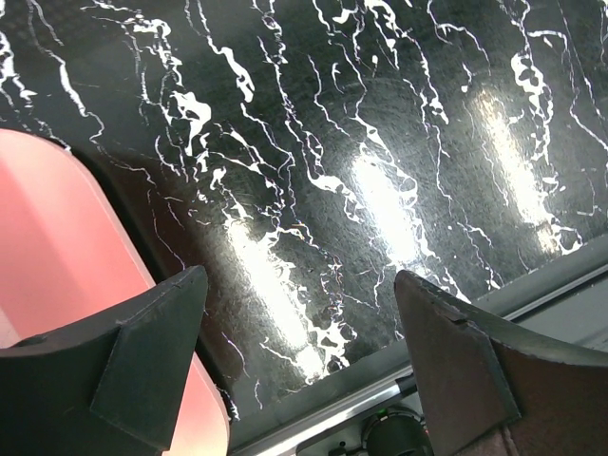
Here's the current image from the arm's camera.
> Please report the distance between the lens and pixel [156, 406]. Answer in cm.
Maybe 10.1 cm.
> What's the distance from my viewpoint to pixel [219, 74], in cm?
Roughly 33.7 cm.
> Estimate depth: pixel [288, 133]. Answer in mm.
346 mm or so.
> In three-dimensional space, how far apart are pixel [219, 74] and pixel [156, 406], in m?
I get 0.306 m.
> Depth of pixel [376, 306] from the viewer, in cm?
37.1 cm or so.
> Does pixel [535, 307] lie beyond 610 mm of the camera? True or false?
false
